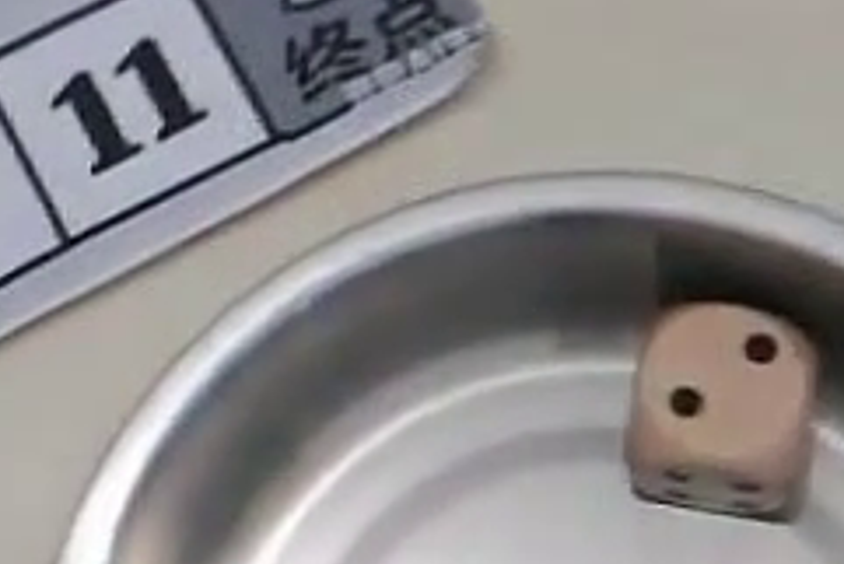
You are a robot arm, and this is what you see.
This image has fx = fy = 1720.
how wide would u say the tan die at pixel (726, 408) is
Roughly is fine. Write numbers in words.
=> thirty millimetres
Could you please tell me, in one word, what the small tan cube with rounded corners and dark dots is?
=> Die
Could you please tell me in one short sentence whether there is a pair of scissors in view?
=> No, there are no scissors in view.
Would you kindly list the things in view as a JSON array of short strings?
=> ["die", "round metal dish", "printed board", "beige surface"]
